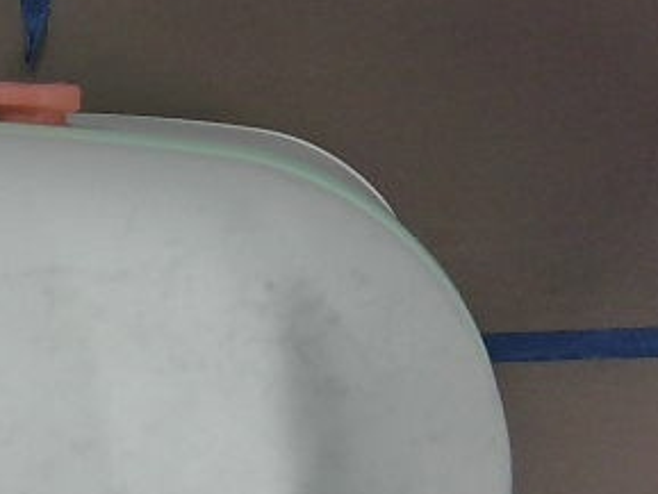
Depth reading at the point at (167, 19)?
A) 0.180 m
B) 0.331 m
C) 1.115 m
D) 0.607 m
B
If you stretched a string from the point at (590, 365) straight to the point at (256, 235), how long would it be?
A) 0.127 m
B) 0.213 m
B
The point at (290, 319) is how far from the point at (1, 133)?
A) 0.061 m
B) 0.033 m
A
